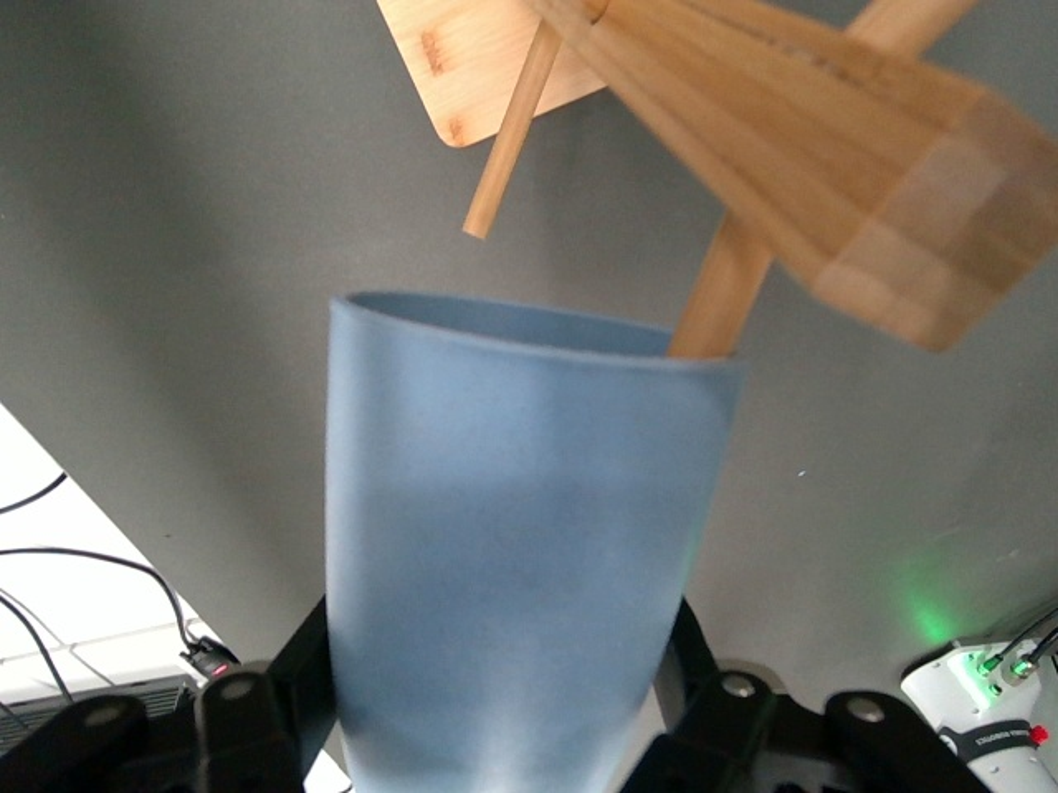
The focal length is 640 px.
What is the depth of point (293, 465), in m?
0.53
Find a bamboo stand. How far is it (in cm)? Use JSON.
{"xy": [792, 147], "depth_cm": 8.3}
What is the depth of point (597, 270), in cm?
45.5
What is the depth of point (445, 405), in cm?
8.9
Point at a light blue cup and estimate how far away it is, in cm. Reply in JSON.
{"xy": [521, 560], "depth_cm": 9.8}
